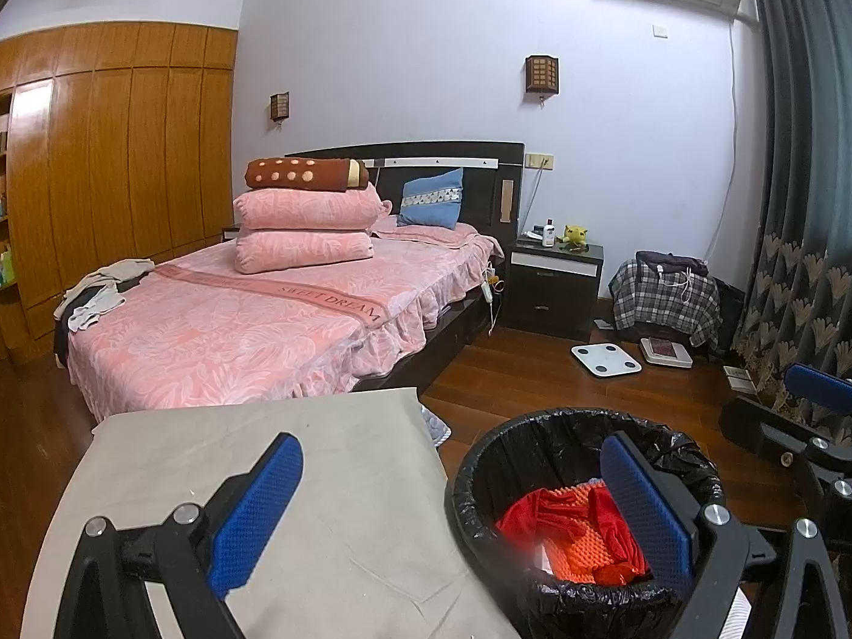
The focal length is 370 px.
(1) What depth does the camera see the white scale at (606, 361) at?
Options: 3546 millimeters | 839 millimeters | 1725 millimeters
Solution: 1725 millimeters
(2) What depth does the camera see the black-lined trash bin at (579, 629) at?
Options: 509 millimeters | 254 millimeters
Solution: 254 millimeters
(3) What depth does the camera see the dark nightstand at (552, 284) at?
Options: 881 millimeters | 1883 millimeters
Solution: 1883 millimeters
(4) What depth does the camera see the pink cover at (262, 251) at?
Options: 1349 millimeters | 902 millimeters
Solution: 1349 millimeters
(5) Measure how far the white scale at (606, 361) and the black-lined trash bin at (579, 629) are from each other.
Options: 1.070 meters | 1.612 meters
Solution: 1.612 meters
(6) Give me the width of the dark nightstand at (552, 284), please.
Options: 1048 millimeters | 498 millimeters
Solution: 498 millimeters
